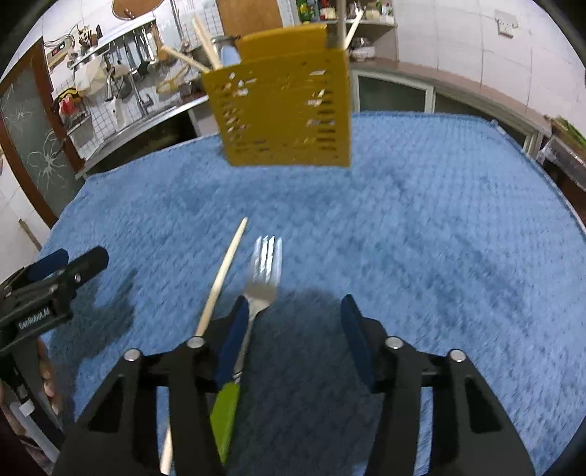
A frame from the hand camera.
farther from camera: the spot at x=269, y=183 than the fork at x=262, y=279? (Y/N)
Y
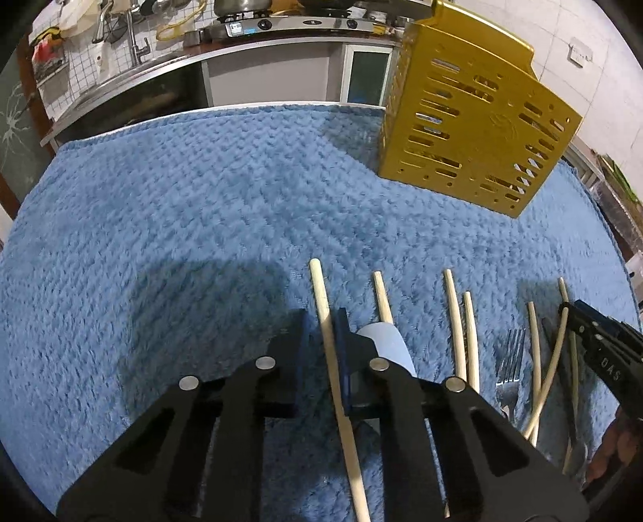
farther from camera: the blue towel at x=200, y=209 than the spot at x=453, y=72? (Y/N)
Y
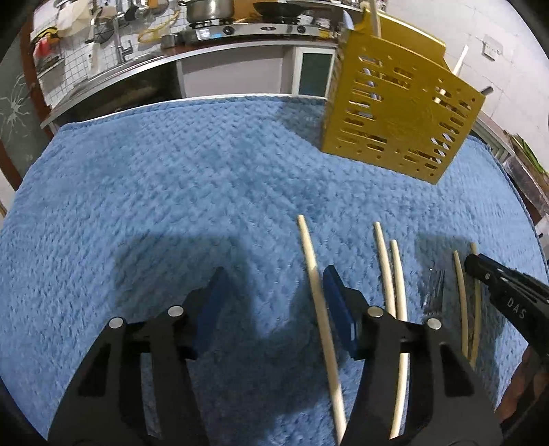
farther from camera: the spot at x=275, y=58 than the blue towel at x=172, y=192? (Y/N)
Y
